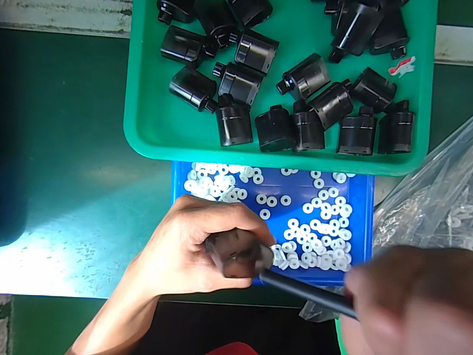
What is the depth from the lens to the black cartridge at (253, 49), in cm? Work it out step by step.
Opposite edges: (237, 44), (273, 59)
True span across the line of sight ~ 4.4 cm
Span in pixels = sqrt((273 - 237)**2 + (59 - 44)**2) = 39 px
Focal length ~ 220 px
Distance = focal length * true span / span in pixels = 220 * 4.4 / 39 = 24.8 cm
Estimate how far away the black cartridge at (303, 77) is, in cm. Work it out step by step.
Opposite edges: (279, 92), (324, 62)
True span across the line of sight ~ 6.3 cm
Span in pixels = sqrt((324 - 279)**2 + (92 - 62)**2) = 54 px
Distance = focal length * true span / span in pixels = 220 * 6.3 / 54 = 25.7 cm
